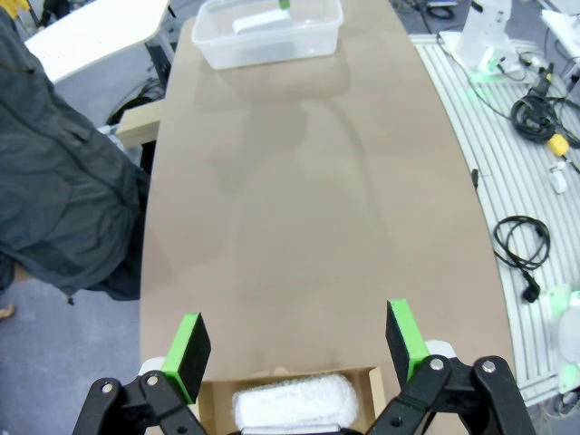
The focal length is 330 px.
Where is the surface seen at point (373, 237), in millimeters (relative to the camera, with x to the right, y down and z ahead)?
(130, 25, 513)

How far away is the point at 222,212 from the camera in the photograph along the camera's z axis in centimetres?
56.0

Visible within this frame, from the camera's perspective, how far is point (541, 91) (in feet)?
2.379

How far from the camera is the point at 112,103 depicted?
202.0 cm

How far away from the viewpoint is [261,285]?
504mm

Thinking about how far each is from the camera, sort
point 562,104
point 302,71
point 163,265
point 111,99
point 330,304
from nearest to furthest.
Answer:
point 330,304 → point 163,265 → point 302,71 → point 562,104 → point 111,99

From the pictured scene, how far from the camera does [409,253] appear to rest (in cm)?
49.6

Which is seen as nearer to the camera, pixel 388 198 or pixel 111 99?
pixel 388 198

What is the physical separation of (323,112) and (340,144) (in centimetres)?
8.4

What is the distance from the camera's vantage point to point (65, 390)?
1318mm

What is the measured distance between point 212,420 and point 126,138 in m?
1.613

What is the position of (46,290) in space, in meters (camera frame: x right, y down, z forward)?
(-1.465, 0.407, 1.553)

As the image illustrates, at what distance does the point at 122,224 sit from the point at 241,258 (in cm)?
28.9

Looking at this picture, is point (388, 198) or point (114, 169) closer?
point (388, 198)

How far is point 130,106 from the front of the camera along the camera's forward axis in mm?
1914

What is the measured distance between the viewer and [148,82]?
202.8 cm

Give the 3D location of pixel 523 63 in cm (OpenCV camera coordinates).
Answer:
(77.0, -52.7, 80.9)

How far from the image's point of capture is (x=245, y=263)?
52.0 cm

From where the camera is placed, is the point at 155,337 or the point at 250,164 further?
the point at 250,164

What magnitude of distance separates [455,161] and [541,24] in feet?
9.014

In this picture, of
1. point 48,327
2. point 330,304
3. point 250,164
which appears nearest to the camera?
point 330,304

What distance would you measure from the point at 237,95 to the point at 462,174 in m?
0.480

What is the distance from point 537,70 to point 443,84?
427 millimetres
